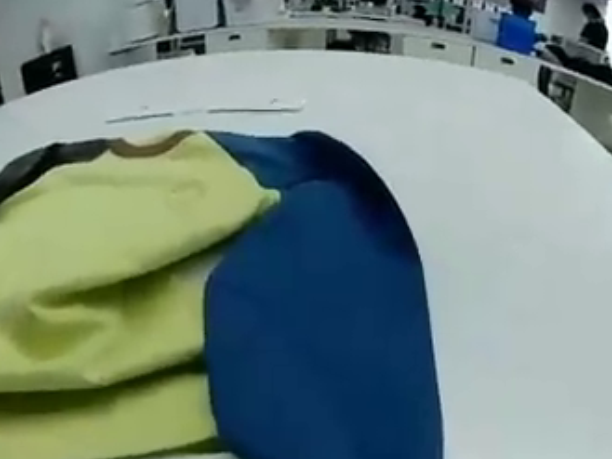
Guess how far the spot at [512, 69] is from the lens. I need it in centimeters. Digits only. 197.7
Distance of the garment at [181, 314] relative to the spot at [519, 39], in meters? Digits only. 2.623
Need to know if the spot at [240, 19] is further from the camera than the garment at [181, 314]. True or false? True.
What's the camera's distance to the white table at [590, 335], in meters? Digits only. 0.170
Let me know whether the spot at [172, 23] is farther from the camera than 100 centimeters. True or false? True.
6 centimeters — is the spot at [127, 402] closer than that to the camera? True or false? False.
